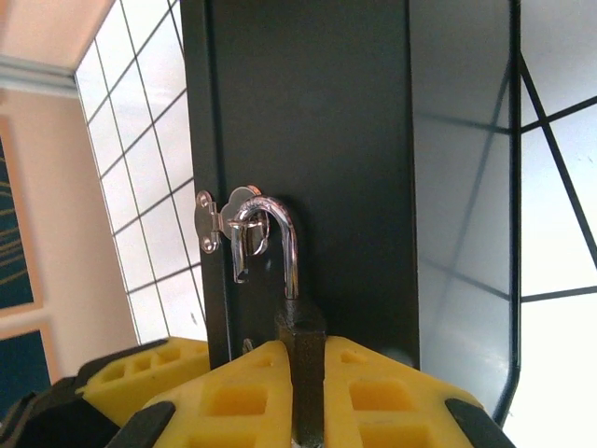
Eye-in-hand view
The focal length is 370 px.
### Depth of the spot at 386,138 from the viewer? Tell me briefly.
Roughly 8.6 cm from the viewpoint.

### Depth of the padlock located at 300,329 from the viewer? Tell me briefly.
Roughly 8.3 cm from the viewpoint.

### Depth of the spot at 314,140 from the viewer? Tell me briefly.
Roughly 9.9 cm from the viewpoint.

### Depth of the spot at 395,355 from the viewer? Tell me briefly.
Roughly 9.2 cm from the viewpoint.

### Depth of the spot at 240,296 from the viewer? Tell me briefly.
Roughly 12.6 cm from the viewpoint.

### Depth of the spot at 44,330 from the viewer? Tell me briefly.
Roughly 57.0 cm from the viewpoint.

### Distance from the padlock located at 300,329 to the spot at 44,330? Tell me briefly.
About 64.3 cm apart.

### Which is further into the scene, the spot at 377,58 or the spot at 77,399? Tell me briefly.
The spot at 77,399.

